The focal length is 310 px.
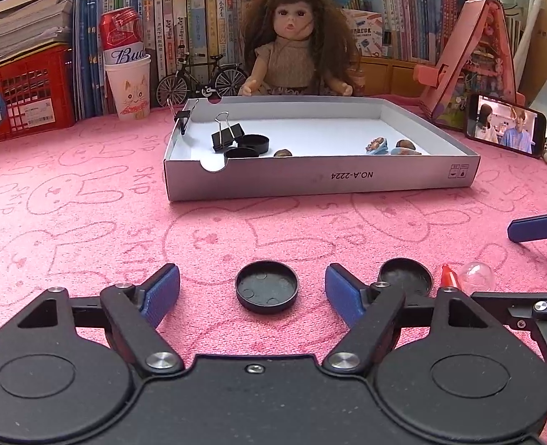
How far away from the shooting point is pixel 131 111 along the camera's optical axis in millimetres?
436

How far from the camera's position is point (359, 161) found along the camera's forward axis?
0.789ft

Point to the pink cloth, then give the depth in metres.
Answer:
[91,224], 0.207 metres

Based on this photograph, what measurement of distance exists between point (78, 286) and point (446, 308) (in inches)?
7.24

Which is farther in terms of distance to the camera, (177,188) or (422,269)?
(177,188)

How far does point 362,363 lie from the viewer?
0.203ft

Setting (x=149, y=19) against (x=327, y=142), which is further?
(x=149, y=19)

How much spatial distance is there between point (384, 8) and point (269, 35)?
0.295 m

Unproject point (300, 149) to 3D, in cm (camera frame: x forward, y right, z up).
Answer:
(33.6, 3.0, 8.0)

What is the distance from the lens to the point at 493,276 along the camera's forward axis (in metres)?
0.174

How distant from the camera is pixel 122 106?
0.427 metres

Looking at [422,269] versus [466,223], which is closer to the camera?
[422,269]

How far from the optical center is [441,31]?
23.23 inches

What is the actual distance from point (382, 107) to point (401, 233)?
31.0cm

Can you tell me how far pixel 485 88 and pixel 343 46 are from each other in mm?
269

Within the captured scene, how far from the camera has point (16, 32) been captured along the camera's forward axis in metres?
0.305

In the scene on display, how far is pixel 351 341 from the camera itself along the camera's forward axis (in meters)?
0.071

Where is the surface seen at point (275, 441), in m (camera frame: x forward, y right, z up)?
(0.042, 0.001, -0.036)
